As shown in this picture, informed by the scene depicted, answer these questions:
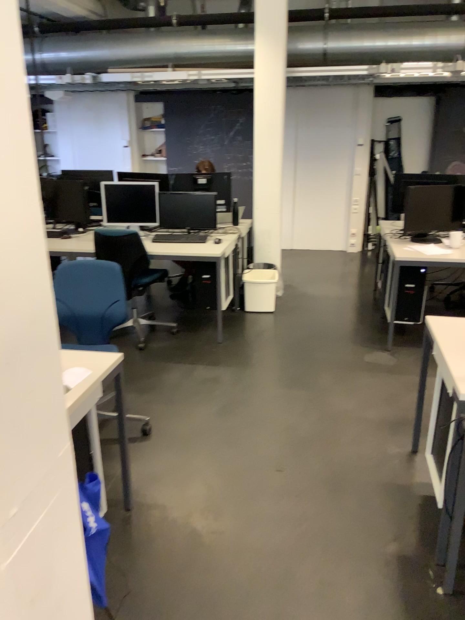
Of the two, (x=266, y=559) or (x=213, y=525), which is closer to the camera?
(x=266, y=559)

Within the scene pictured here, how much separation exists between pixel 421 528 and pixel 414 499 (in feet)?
0.64

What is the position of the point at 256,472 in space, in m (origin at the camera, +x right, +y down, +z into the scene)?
(0.12, 0.82, 2.50)

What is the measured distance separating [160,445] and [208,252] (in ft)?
5.79

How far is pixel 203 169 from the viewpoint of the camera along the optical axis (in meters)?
4.64

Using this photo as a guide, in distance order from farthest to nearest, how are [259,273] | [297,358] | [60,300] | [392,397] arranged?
[259,273] > [297,358] > [392,397] > [60,300]

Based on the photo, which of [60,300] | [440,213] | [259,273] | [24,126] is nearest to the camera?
[24,126]

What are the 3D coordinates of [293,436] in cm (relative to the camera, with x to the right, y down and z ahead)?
(33, 72, 280)

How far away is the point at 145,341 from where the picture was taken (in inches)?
158

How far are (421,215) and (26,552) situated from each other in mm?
3961

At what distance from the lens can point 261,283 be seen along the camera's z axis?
475 cm

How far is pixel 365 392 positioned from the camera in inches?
128

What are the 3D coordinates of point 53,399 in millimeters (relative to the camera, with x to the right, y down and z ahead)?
(-404, 218, 1166)

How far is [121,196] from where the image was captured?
4.42 m

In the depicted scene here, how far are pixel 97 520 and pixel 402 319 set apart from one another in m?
3.06

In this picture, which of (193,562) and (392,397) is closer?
(193,562)

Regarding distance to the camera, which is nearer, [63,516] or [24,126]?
[24,126]

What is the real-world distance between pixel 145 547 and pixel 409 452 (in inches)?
55.0

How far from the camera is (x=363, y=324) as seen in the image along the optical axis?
4410 millimetres

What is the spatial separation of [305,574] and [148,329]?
2.54m

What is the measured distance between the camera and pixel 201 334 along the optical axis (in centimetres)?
423

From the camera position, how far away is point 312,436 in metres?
2.80

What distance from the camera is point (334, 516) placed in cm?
220
